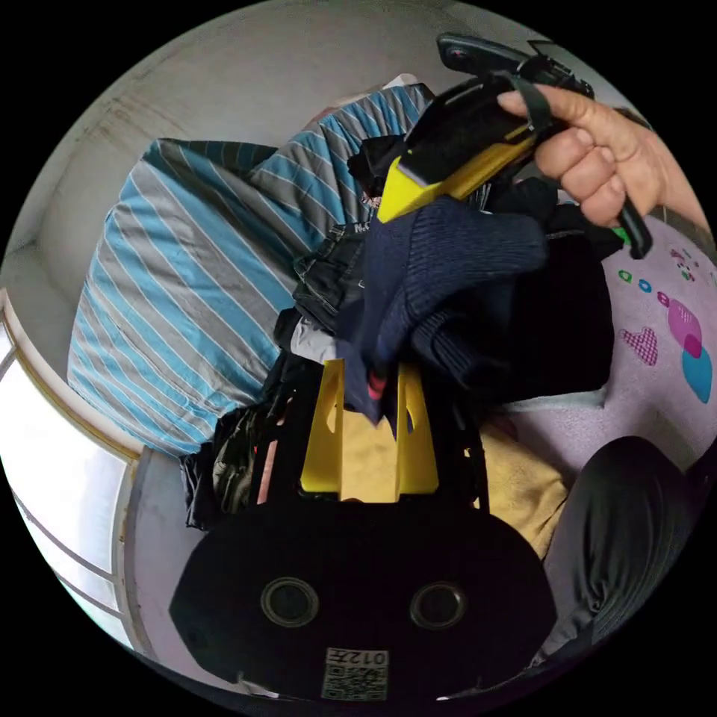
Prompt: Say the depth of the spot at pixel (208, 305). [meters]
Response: 0.714m.

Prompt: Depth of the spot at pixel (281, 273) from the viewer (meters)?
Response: 0.798m.

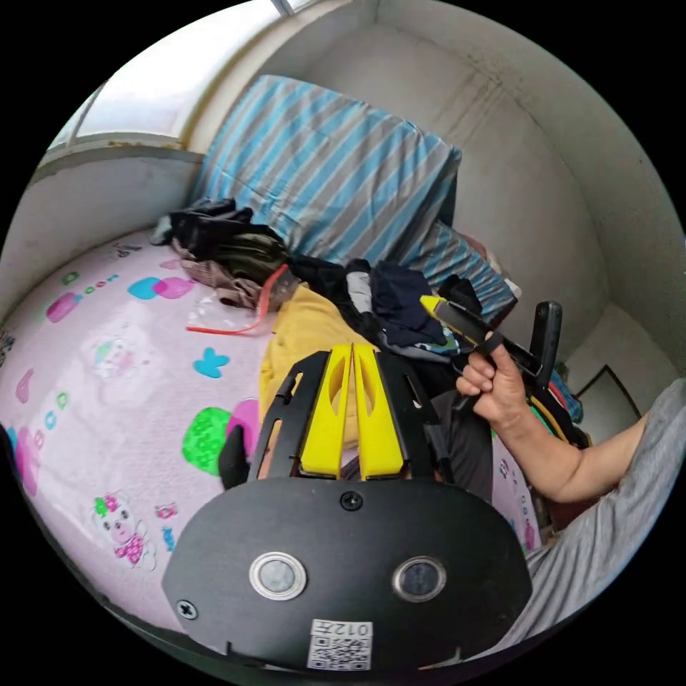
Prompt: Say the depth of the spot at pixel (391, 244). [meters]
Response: 1.224m.

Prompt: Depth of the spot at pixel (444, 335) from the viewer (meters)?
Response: 1.060m.

